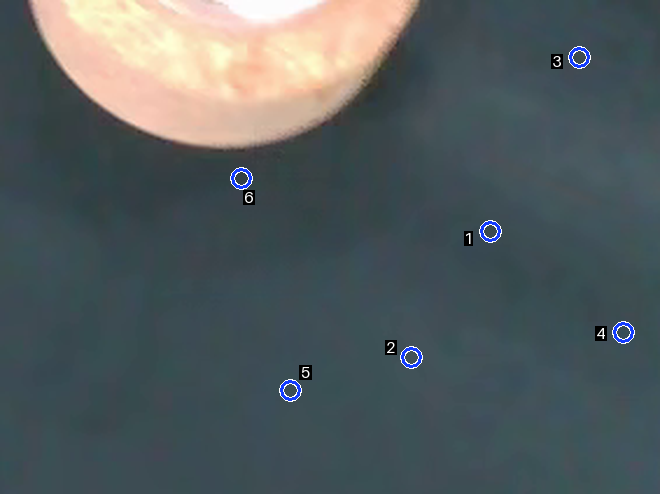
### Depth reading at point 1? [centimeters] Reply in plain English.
Around 30.2 centimeters.

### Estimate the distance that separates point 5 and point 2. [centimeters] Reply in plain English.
2.6 centimeters or so.

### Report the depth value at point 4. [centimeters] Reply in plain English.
It's roughly 30.5 centimeters from the lens.

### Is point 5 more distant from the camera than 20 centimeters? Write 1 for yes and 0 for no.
1

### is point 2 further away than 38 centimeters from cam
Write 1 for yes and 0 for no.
0

